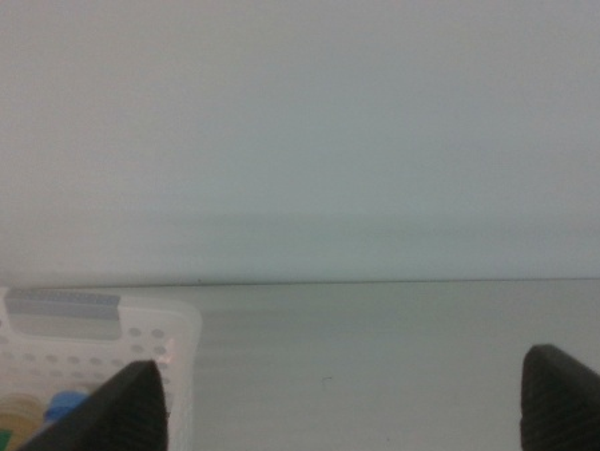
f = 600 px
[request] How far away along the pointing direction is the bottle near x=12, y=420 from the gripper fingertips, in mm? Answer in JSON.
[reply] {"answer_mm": 271}
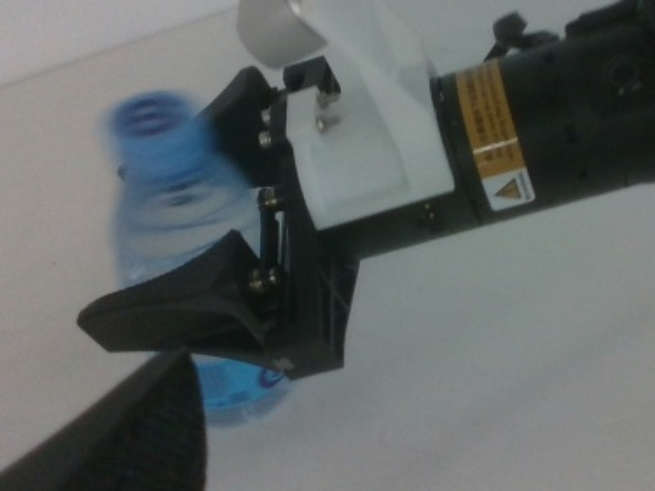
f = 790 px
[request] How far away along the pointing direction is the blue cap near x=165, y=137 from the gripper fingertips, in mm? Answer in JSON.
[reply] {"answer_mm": 153}
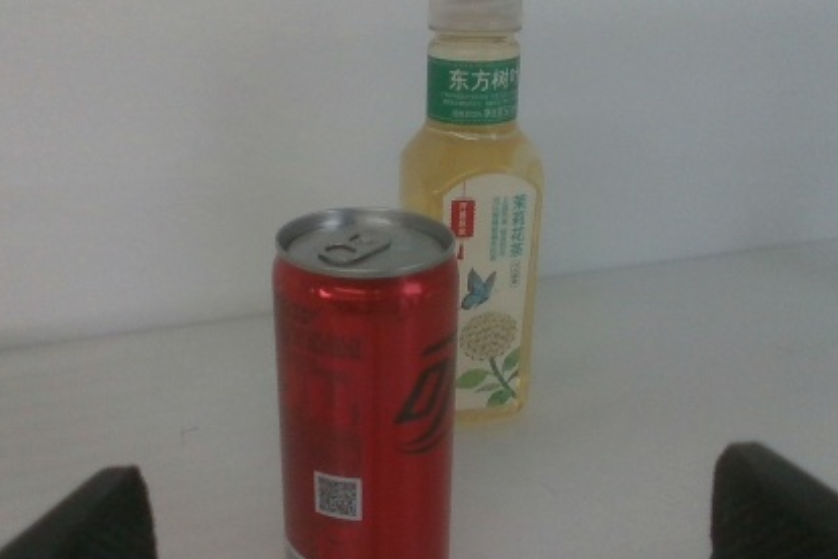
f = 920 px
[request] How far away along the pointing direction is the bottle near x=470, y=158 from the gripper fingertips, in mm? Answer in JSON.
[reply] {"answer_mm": 289}
